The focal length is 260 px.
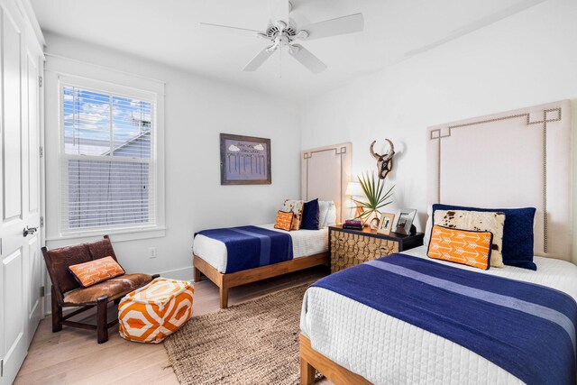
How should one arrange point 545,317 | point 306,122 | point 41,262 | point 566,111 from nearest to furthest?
point 545,317
point 566,111
point 41,262
point 306,122

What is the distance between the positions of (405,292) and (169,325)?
1.85 metres

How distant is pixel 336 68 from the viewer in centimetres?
330

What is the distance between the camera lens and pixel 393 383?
45.1 inches

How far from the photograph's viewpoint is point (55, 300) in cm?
222

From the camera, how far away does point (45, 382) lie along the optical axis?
1.69 metres

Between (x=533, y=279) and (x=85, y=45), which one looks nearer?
(x=533, y=279)

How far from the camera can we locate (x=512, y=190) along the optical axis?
7.56 ft

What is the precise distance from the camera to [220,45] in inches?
108

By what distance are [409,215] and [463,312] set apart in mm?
1721

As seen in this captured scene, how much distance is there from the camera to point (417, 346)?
1.10 meters

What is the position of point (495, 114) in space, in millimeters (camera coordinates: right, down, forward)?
(1905, -714, 2402)

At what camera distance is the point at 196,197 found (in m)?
3.52

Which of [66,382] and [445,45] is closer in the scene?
[66,382]

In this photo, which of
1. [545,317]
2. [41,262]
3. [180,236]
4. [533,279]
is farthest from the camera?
[180,236]

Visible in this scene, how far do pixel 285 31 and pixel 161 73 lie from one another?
1936 millimetres

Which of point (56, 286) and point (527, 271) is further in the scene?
point (56, 286)

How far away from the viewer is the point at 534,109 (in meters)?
2.19

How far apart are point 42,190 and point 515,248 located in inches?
163

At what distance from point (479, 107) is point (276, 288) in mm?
2900

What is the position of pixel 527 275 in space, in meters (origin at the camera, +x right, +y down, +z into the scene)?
(1.61, 0.56, 1.75)

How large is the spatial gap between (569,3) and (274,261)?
3.40 m

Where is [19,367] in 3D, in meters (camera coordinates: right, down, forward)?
(-1.84, 1.19, 1.78)
